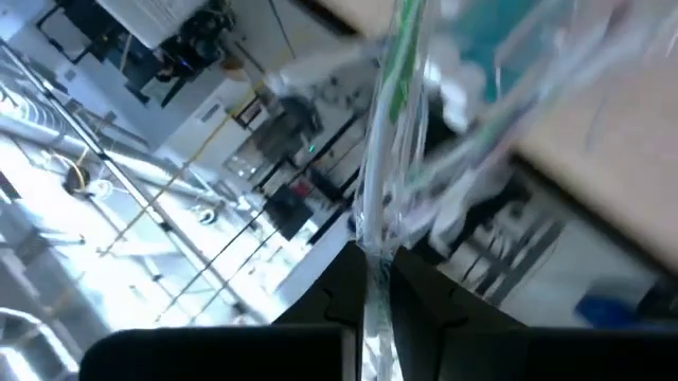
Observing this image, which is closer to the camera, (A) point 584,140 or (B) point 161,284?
(A) point 584,140

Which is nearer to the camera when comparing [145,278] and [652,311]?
[652,311]

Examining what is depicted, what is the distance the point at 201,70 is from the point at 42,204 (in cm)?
217.3

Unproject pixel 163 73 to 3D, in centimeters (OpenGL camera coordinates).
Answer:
(-212.7, 143.8, -406.8)

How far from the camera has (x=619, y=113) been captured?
0.257m

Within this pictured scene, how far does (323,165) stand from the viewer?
127.70 inches

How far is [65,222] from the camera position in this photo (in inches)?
127.61

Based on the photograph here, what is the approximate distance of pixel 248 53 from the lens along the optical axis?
424.7cm

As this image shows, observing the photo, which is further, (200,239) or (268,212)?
(200,239)

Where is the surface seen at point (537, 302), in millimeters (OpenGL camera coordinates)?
(2266, -1254, -3941)

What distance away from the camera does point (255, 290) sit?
146.87 inches

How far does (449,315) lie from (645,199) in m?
0.350

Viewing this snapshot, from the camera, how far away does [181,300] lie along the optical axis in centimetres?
339.8

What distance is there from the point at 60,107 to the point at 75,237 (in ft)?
5.600

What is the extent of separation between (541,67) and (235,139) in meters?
4.346

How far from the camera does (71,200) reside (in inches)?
133.71

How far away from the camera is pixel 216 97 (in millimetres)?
4239
